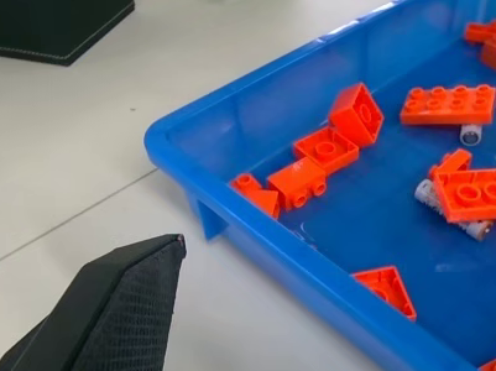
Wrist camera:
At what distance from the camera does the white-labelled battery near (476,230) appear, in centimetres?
25.6 cm.
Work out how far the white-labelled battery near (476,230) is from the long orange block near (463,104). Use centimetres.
9.9 cm.
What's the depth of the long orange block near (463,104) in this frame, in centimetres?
31.3 cm.
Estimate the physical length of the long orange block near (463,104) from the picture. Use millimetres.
57 mm.
